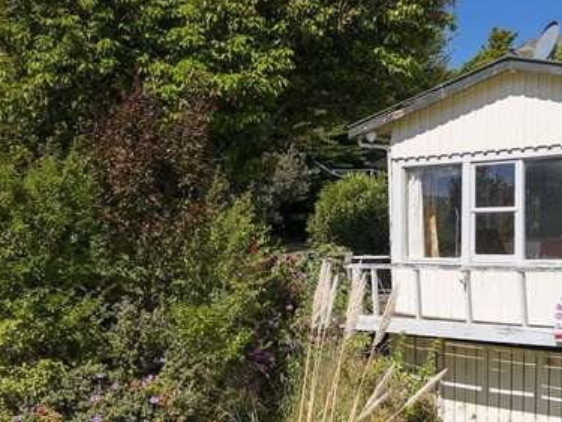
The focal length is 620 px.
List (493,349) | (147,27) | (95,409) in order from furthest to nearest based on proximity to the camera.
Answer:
(147,27)
(493,349)
(95,409)

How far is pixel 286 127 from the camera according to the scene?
14098 mm

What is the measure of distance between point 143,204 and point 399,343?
3623mm

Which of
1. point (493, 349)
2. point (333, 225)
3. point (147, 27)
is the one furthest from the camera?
point (333, 225)

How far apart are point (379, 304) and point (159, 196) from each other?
3850 millimetres

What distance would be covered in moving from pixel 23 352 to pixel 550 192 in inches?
239

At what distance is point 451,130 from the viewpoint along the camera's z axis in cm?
850

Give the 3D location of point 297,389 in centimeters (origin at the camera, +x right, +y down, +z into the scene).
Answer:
(19, 193, 668)

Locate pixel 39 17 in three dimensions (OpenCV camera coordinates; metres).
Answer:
(-3.85, -3.15, 11.13)

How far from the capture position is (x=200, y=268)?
21.9ft

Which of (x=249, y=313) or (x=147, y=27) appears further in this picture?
(x=147, y=27)

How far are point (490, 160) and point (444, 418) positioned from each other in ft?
12.2

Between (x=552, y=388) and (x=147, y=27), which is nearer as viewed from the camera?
(x=552, y=388)

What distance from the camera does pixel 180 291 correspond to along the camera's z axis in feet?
21.6

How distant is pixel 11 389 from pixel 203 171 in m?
2.98

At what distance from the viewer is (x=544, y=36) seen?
904 centimetres

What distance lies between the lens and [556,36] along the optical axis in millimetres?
8968

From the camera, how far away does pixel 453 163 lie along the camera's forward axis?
27.8ft

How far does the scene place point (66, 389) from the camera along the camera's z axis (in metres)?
5.72

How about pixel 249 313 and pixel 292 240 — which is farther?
pixel 292 240

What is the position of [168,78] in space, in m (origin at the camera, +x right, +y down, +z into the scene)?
(-1.80, -2.19, 10.92)

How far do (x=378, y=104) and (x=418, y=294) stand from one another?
252 inches

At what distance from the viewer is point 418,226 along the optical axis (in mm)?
8865
